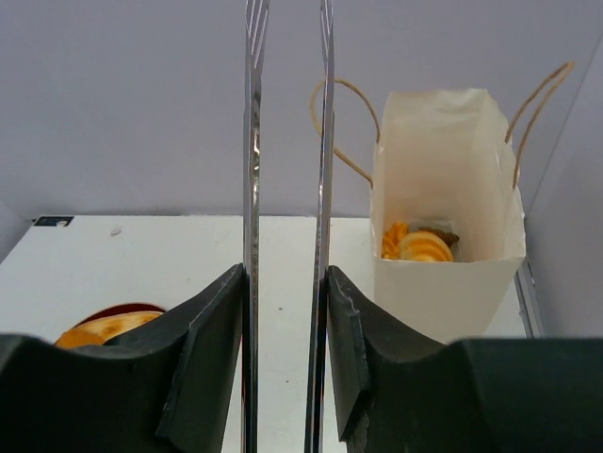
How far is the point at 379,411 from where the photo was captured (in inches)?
2.34

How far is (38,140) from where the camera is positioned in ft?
2.489

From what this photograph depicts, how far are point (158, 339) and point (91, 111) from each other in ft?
2.449

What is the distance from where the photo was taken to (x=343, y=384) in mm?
88

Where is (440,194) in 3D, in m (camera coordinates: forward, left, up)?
(0.585, -0.220, 0.059)

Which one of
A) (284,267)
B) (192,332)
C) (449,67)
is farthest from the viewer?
(284,267)

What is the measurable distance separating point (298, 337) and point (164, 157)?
1.444 feet

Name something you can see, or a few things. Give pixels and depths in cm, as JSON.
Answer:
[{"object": "bag", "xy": [443, 283], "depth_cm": 33.4}]

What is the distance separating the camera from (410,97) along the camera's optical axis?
0.480 m

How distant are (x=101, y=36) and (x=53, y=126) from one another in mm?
260

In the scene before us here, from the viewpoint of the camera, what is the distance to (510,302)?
59.4cm

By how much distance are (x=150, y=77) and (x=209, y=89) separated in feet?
0.333

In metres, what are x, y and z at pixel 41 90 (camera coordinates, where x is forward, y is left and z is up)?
(0.662, 0.472, 0.257)

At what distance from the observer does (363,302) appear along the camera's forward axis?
0.335ft

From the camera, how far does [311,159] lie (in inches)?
26.81

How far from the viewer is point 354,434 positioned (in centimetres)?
7.8

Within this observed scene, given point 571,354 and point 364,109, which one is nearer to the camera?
point 571,354

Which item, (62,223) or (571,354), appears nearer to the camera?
(571,354)
